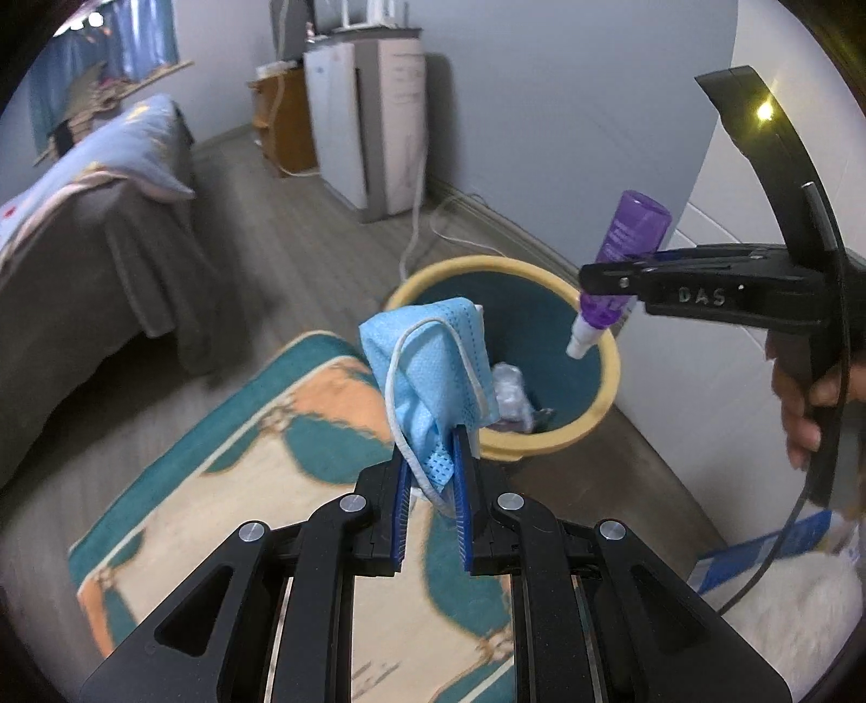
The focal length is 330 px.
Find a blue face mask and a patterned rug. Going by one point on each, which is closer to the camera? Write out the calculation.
Blue face mask: pixel (425, 352), depth ~ 12.0 cm
Patterned rug: pixel (287, 445), depth ~ 29.1 cm
Comparison: 12.0 < 29.1
Closer to the camera: blue face mask
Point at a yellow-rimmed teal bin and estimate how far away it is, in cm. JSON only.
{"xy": [530, 309], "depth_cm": 44.3}
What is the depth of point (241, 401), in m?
0.309
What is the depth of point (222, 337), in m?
0.676
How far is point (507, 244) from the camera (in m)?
0.855
